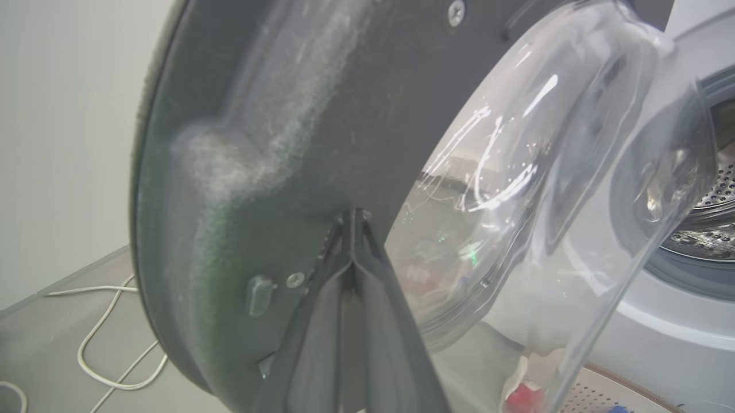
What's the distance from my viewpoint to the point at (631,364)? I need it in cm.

46.8

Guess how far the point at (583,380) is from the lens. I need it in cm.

46.4

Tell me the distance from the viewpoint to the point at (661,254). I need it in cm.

40.1

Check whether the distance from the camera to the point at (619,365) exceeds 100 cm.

nope

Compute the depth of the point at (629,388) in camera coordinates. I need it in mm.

438

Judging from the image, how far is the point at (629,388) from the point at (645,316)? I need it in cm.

12.5

